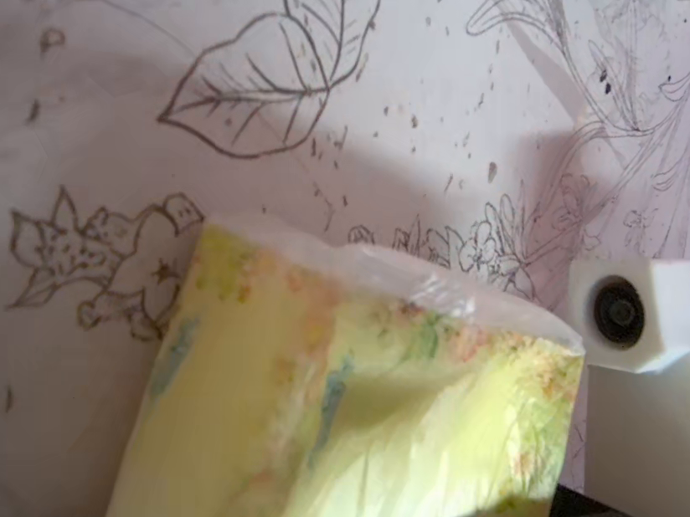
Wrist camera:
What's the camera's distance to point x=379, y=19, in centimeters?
around 13.1 cm

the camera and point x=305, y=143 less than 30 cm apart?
yes

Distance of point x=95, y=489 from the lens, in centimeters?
around 10.0 cm

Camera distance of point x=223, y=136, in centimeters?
around 10.8 cm

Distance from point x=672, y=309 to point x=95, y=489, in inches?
around 5.7 in

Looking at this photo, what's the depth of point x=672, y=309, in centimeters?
around 15.1 cm

